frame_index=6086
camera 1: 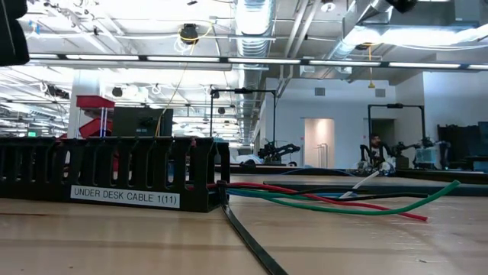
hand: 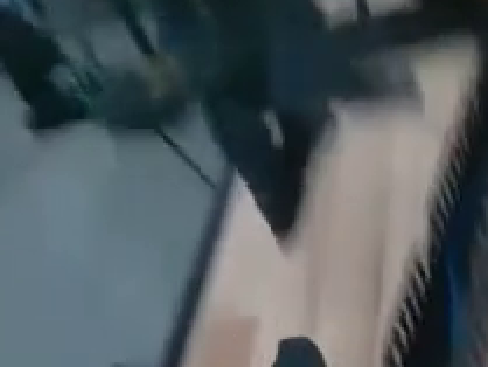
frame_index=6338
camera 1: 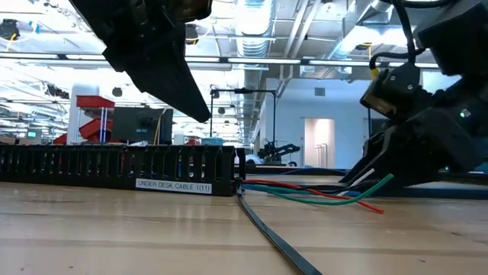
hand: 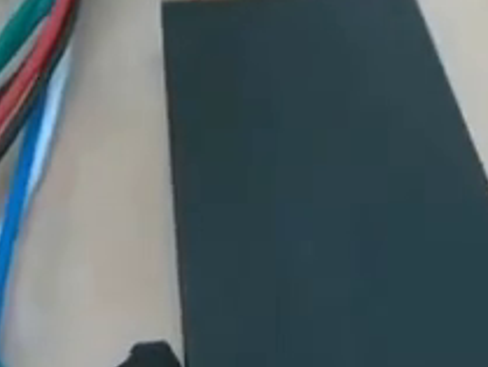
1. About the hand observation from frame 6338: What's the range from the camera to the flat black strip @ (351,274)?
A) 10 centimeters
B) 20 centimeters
A
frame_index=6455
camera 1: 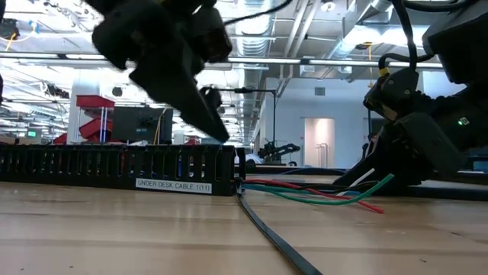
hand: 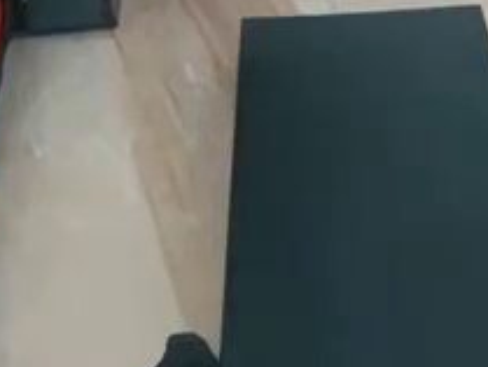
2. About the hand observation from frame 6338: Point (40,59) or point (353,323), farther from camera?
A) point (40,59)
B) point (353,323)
A
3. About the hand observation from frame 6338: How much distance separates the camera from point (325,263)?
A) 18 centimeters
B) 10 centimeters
B
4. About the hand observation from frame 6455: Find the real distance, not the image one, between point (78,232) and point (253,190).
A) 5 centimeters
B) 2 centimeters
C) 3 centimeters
C
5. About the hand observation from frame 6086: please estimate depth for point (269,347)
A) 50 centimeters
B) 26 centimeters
A
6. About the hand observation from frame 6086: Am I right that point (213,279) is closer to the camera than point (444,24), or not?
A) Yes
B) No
A
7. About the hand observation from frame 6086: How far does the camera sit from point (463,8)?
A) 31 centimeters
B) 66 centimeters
B
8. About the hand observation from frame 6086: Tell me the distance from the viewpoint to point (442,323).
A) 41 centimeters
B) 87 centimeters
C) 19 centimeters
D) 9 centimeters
A
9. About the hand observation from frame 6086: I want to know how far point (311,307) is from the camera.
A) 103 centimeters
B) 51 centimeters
B
